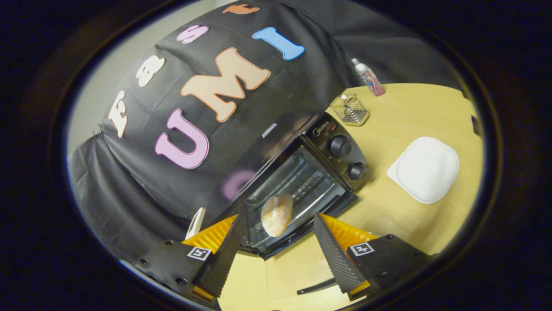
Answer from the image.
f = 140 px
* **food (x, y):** column 276, row 215
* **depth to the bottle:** 373 mm.
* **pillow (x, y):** Not found.
